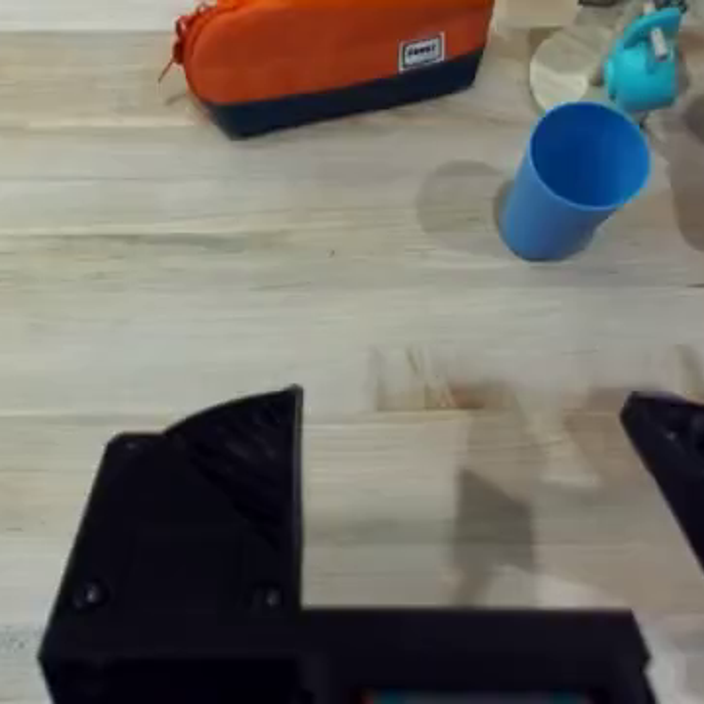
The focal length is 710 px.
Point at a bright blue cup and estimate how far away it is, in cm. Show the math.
Pixel: (573, 180)
Edge pixels: (503, 240), (626, 117)
Size in pixels = √((626 - 503)² + (240 - 117)²) = 174 px
Real size ≈ 11.3 cm
Distance = focal length · real size / size in pixels = 710 · 11.3 / 174 = 46.1 cm
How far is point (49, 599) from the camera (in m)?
0.47
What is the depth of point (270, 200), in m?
0.55
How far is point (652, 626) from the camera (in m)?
0.46
